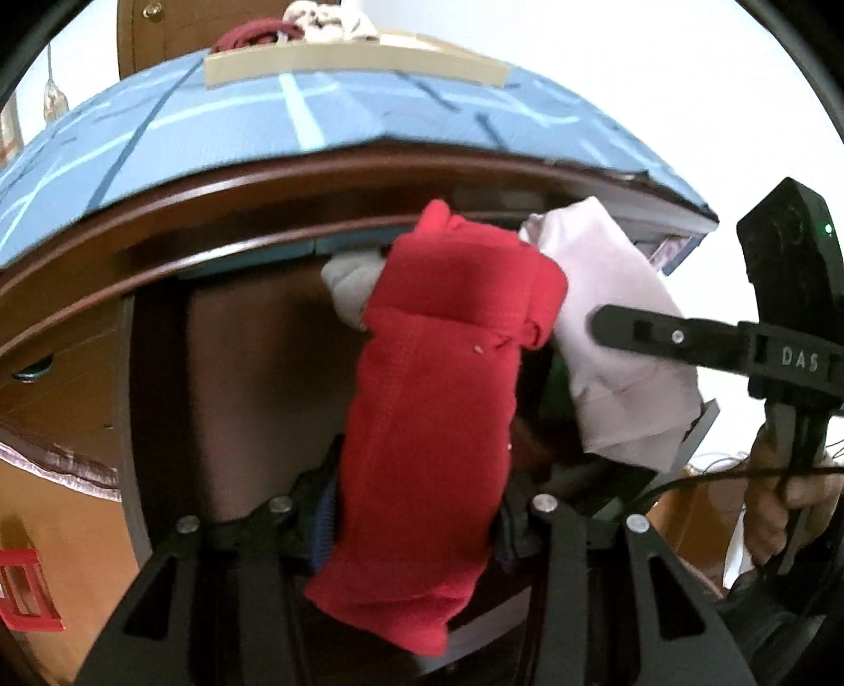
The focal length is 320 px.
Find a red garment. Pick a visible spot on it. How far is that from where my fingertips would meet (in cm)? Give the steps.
Where the fingertips would meet: pixel (412, 445), depth ≈ 13.1 cm
Red garment: pixel (461, 294), depth ≈ 9.1 cm
Ahead = object depth − fingertip depth = 9.1 − 13.1 = -4.0 cm
Right of the fingertips ≈ 1.4 cm
Down from the fingertips ≈ -5.4 cm
Total distance = √(ahead² + right² + down²) = √((-4.0)² + 1.4² + (-5.4)²) = 6.9 cm
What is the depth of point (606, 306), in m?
0.142
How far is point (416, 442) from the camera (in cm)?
8.1
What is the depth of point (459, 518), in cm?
7.6
